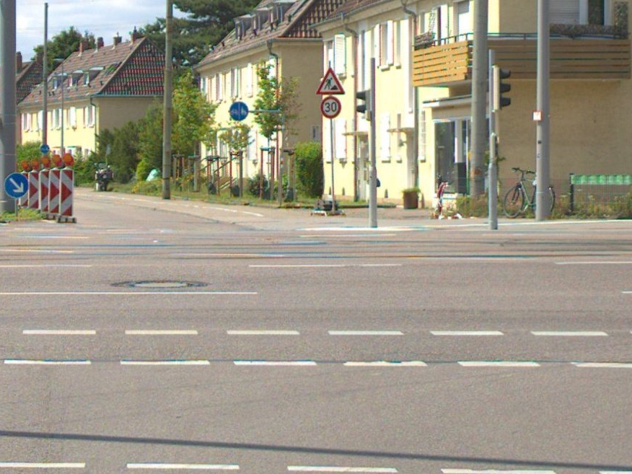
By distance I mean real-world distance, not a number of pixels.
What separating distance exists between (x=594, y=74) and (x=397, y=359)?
4729 cm

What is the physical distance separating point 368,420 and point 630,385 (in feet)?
7.83

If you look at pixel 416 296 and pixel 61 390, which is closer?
pixel 61 390

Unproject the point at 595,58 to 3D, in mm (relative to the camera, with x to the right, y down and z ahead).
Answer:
(7006, -4465, 62240)

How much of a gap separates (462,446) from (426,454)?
370 mm

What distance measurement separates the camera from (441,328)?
57.8 ft

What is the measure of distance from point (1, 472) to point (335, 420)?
2.55 meters

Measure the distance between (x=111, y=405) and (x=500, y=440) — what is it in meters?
2.24

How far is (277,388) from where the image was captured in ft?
46.2

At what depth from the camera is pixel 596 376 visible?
49.2ft

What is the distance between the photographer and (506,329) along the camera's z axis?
1785cm

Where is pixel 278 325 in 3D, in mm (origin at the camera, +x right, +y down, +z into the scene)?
(-263, 631, 17675)

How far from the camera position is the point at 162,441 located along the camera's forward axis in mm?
11962

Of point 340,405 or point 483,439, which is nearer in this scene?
point 483,439

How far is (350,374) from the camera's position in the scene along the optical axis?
1488cm

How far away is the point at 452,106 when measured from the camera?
71.8 metres

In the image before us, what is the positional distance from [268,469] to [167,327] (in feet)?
21.0

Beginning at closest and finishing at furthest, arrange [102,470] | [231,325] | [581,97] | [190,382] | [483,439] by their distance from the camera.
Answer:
[102,470], [483,439], [190,382], [231,325], [581,97]

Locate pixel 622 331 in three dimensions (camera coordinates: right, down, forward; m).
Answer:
(2.17, 0.67, 17.72)

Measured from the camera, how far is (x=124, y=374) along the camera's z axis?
1463cm

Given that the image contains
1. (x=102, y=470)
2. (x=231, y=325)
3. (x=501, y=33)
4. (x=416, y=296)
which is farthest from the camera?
(x=501, y=33)

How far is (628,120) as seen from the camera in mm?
63525

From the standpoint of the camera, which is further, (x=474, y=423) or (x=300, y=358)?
(x=300, y=358)
